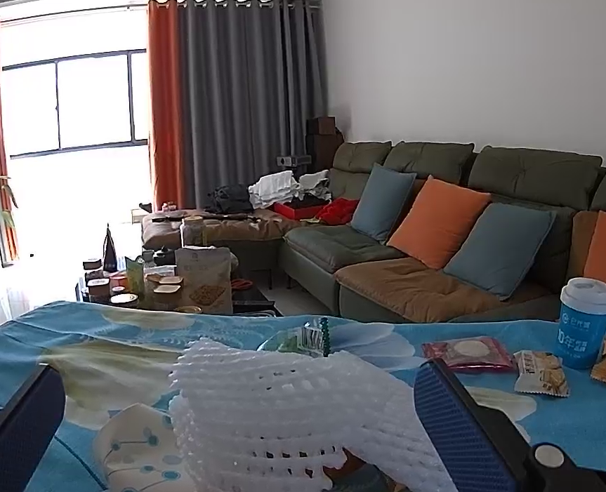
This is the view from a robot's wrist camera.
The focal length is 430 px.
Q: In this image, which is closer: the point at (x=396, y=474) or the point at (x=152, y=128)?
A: The point at (x=396, y=474).
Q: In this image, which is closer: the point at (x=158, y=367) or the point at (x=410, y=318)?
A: The point at (x=158, y=367).
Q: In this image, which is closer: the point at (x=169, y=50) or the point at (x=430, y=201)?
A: The point at (x=430, y=201).
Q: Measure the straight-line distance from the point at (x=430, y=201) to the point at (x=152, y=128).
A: 2.55 m.
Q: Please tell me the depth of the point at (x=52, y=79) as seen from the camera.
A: 3.33 m.
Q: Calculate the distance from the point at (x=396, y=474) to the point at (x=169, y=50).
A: 3.88 m.
